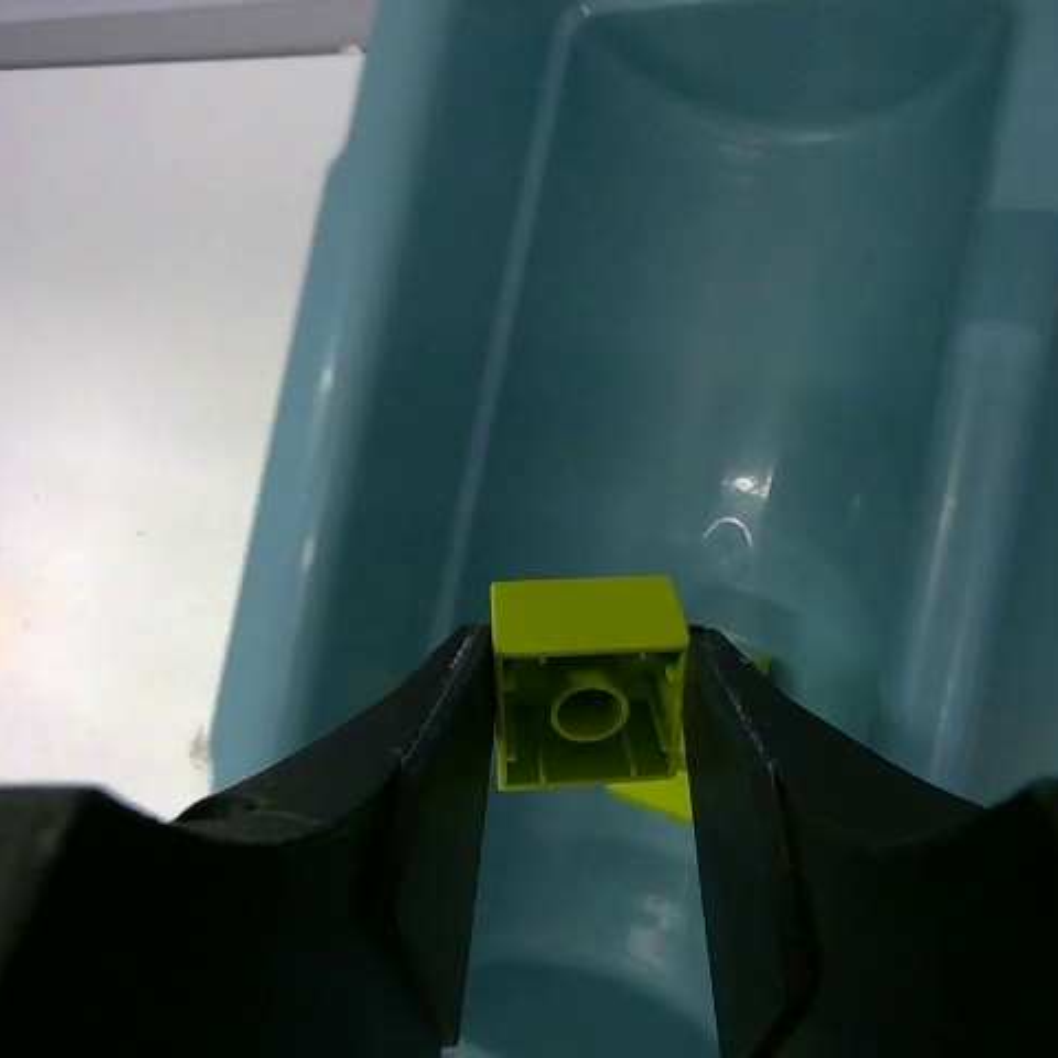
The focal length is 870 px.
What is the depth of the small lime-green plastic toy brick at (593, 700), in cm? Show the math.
Real size ≈ 3.4 cm
Edges: (588, 581), (597, 783)
Size in pixels = √((597 - 588)² + (783 - 581)²) = 202 px
Distance = focal length · real size / size in pixels = 870 · 3.4 / 202 = 14.6 cm
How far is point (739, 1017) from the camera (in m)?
0.092
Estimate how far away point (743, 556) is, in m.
0.227
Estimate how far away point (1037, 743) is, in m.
0.191
